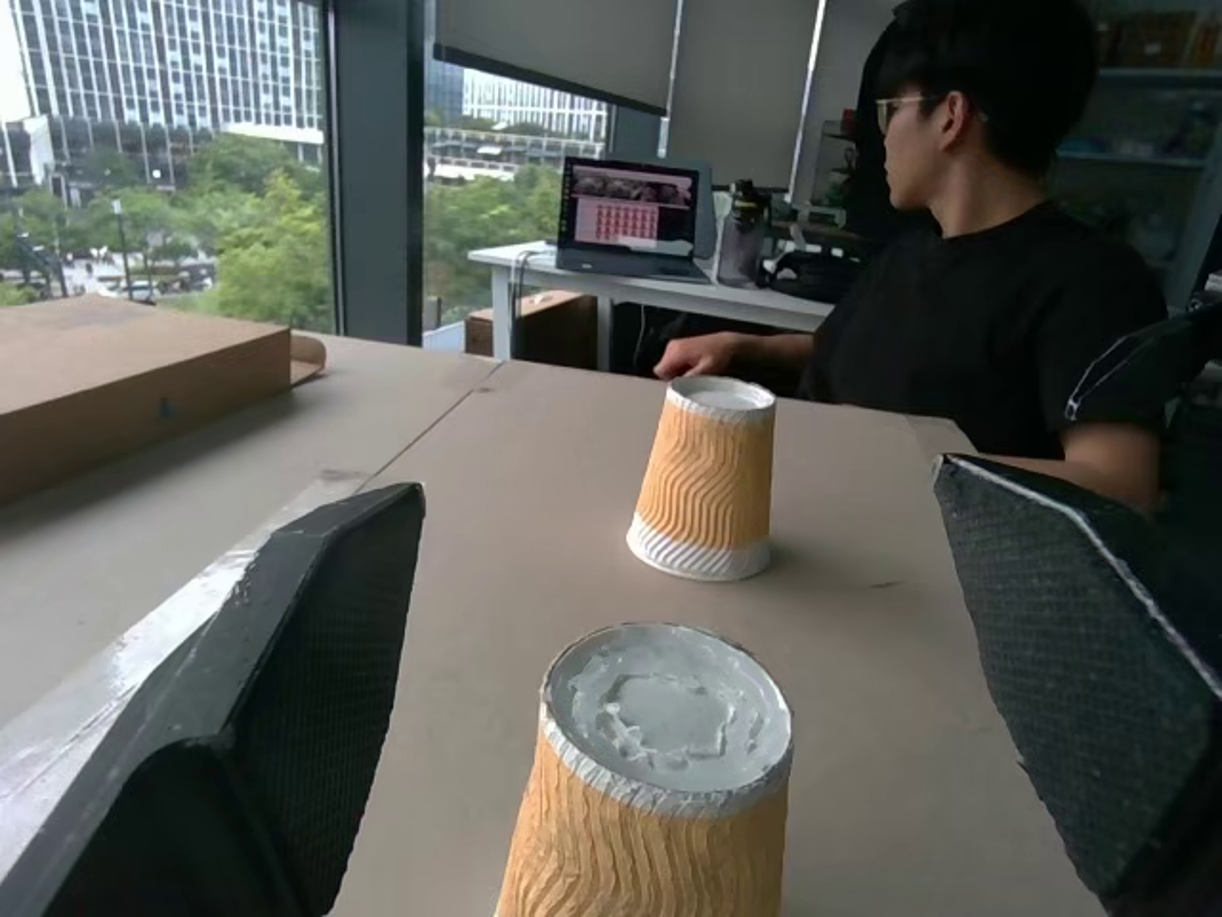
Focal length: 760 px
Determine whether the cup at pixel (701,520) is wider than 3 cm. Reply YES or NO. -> YES
